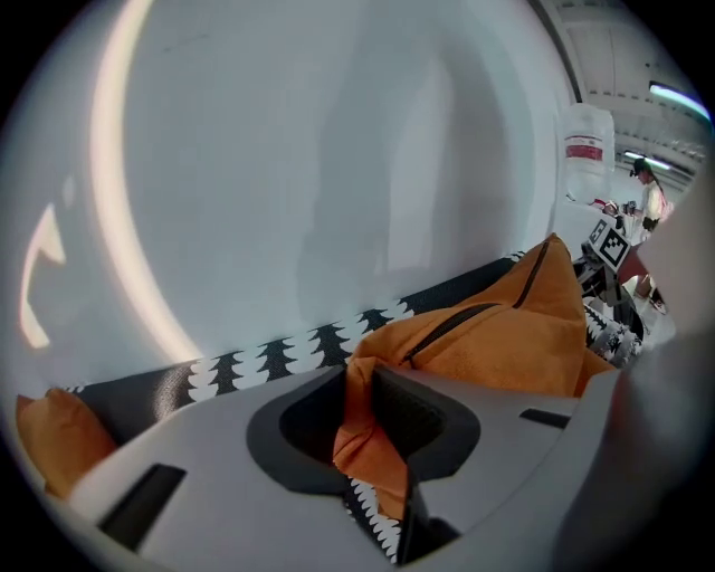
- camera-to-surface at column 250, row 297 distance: 157 mm
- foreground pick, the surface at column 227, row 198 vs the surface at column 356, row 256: the surface at column 227, row 198
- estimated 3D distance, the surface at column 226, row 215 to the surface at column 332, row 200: 97 mm
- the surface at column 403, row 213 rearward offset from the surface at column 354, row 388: 94 mm
